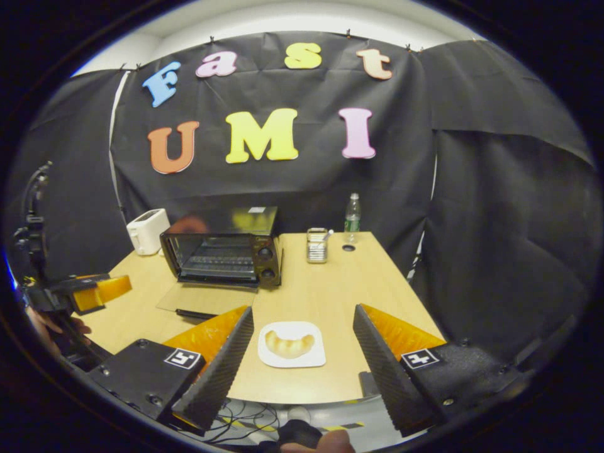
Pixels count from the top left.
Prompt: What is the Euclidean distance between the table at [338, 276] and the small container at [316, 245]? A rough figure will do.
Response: Roughly 0.15 m.

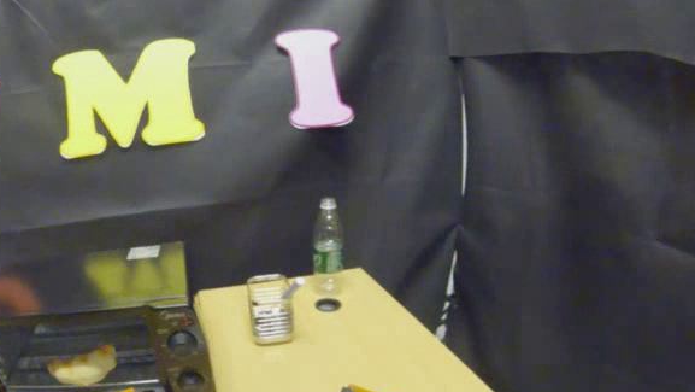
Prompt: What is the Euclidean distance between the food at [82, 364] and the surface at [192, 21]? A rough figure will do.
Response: Roughly 0.92 m.

